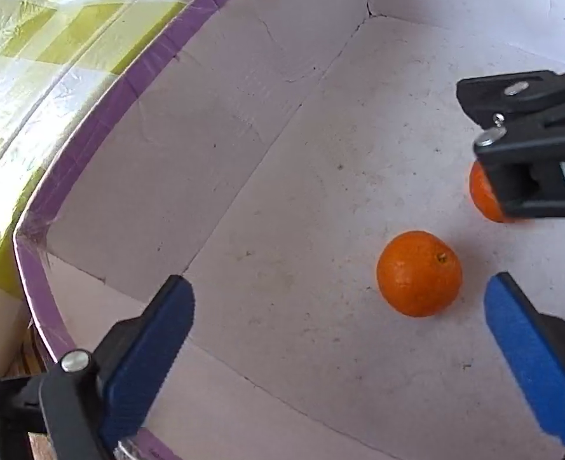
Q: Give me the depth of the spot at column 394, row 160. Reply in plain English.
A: Maybe 230 millimetres.
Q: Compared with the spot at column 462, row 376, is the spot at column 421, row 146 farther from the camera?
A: yes
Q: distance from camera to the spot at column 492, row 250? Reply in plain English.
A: Estimated at 190 millimetres.
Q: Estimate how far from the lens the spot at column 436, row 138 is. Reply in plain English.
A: The spot at column 436, row 138 sits about 227 millimetres away.
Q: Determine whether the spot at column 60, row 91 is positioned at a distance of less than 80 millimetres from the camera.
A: no
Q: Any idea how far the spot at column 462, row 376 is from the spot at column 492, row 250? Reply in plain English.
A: My estimate is 70 millimetres.
